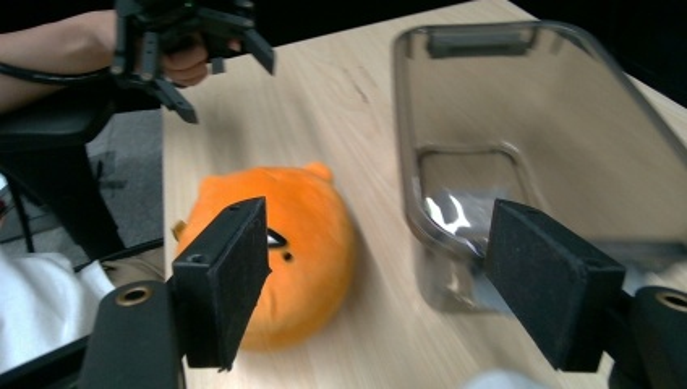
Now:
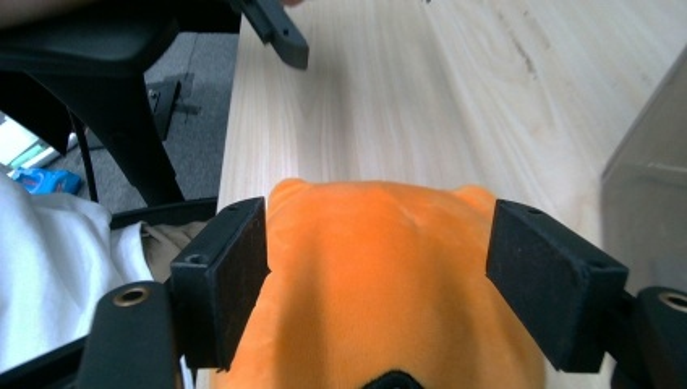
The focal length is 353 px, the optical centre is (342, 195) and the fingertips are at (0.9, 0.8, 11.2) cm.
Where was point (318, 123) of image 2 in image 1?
[229, 157]
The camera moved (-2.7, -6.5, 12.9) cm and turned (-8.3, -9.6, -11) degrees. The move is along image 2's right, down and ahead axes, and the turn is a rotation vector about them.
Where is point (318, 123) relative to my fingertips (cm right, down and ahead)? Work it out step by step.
Same point in image 1: (229, 157)
Lens distortion: small
Without the rotation = (229, 157) rotated by (8.3, 9.6, 11) degrees = (303, 91)
Shift in y = 91 - 123 = -32 px
Pixels from centre = 91 - 195 = -104 px
Depth = (focal length · move down - pixels from centre · move ahead) / shift = (353 · (-6.5) - (-104) · 12.9) / (-32) = (-2294.5 - (-1341.6)) / (-32) = -952.9 / (-32) = 29.8 cm
Right of the camera = (x - centre x) · depth / focal length = (318 - 342) · 29.8 / 353 = -2.0 cm
Down from the camera = (y - centre y) · depth / focal length = (123 - 195) · 29.8 / 353 = -6.1 cm
Offset = (right, down, depth) - fingertips = (-2.0, -6.1, 29.8) - (0.9, 0.8, 11.2) = (-2.9, -6.9, 18.6) cm
Would closing now pinch that exact spot? no
